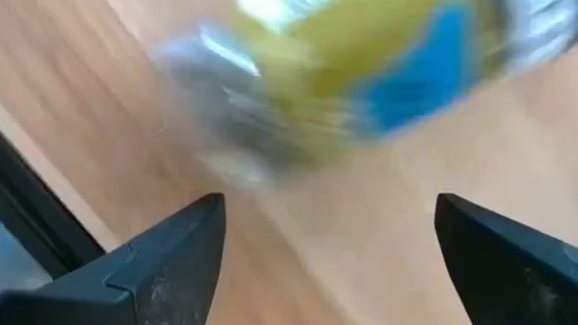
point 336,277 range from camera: 13.6 cm.
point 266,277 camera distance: 13.6 cm.
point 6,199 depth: 12.6 cm.
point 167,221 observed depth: 8.7 cm.
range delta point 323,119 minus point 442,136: -3.6 cm.
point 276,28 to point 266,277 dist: 8.6 cm.
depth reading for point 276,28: 8.1 cm.
